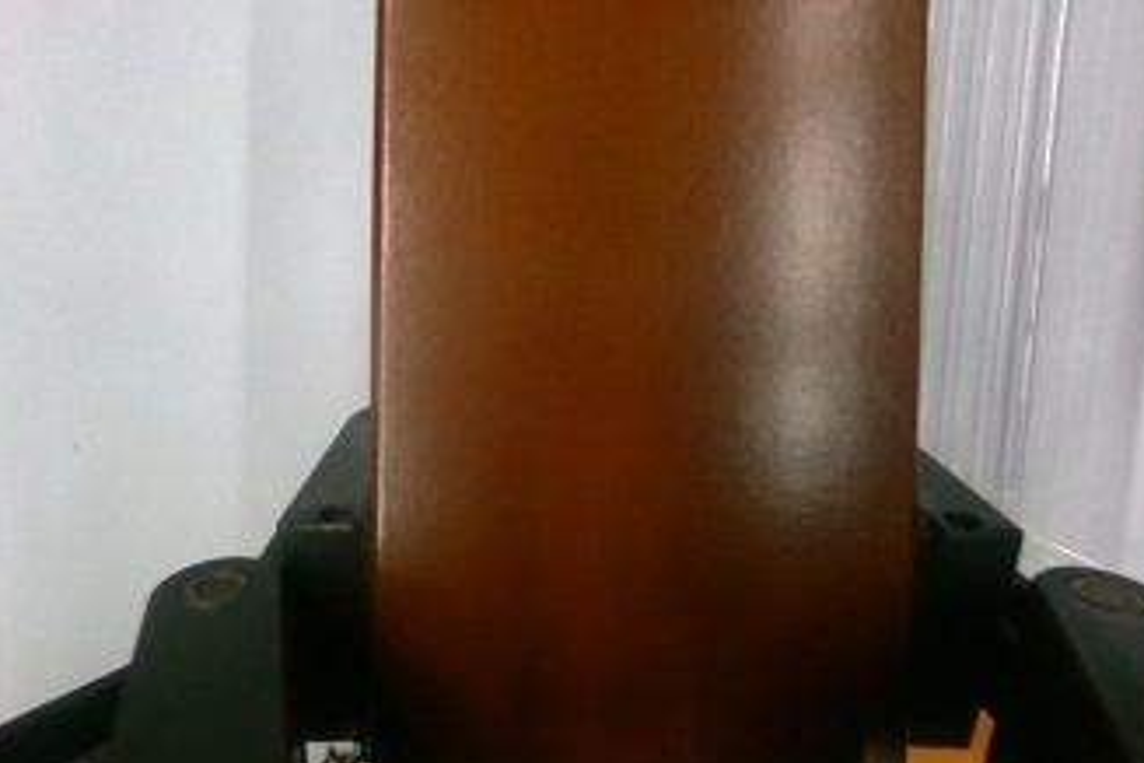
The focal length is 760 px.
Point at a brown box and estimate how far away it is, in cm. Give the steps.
Position in the image: (641, 400)
Edge pixels: (377, 417), (915, 422)
Span in pixels = sqrt((915 - 377)^2 + (422 - 417)^2) = 538 px
Actual span ≈ 5.0 cm
Distance = focal length * actual span / span in pixels = 760 * 5.0 / 538 = 7.1 cm
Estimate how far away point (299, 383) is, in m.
0.208
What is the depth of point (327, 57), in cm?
19.9
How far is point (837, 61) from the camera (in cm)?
6.7
